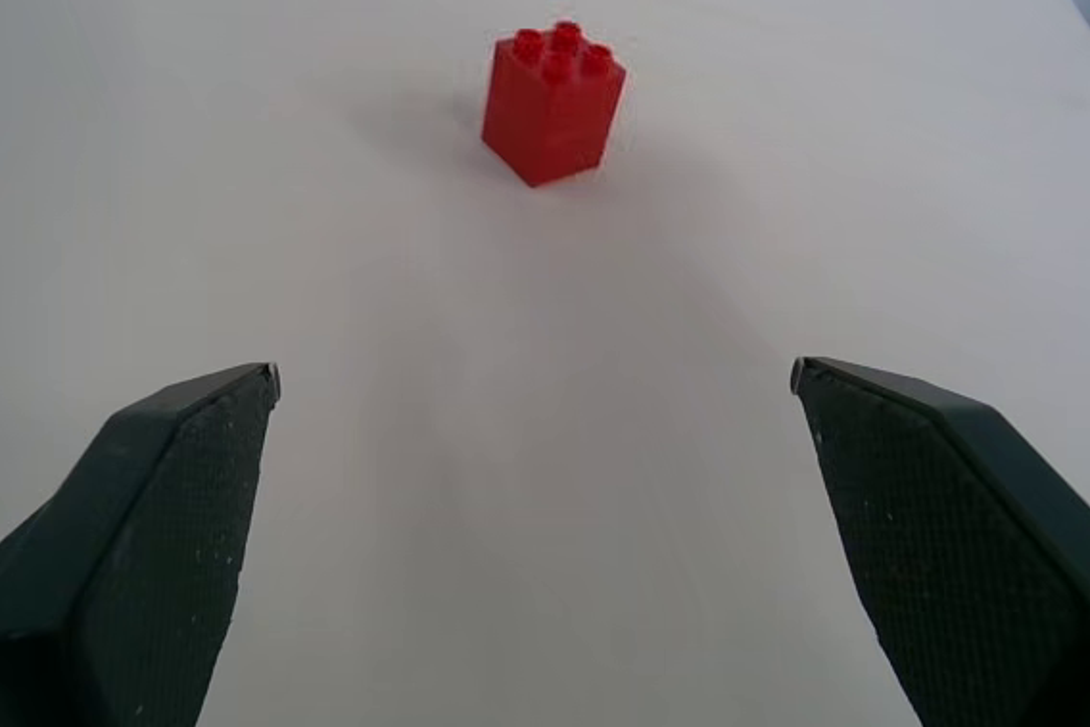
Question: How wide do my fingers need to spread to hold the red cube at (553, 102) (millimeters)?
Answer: 42 mm

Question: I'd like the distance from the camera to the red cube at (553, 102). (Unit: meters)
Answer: 0.233 m

